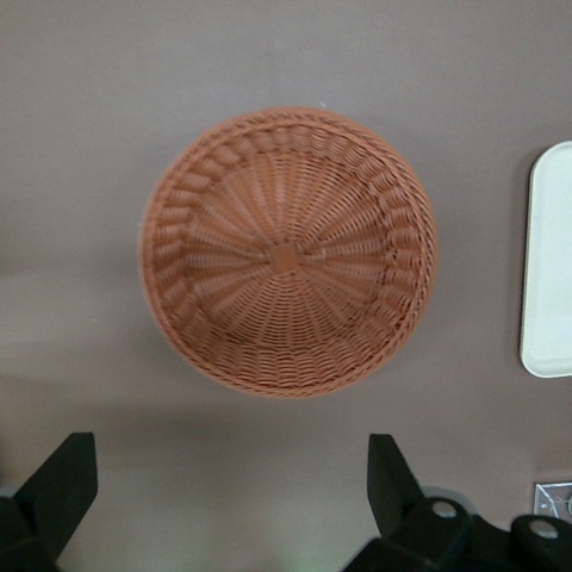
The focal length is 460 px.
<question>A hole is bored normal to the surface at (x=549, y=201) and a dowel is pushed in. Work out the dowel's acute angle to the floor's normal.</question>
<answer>~2°.</answer>
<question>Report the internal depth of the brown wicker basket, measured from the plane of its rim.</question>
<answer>~5 centimetres.</answer>
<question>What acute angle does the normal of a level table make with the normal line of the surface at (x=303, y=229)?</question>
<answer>~1°.</answer>
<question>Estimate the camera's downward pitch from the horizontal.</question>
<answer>~74°.</answer>
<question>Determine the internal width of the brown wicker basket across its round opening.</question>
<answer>~27 centimetres.</answer>
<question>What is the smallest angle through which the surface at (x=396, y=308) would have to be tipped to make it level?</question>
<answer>~58°.</answer>
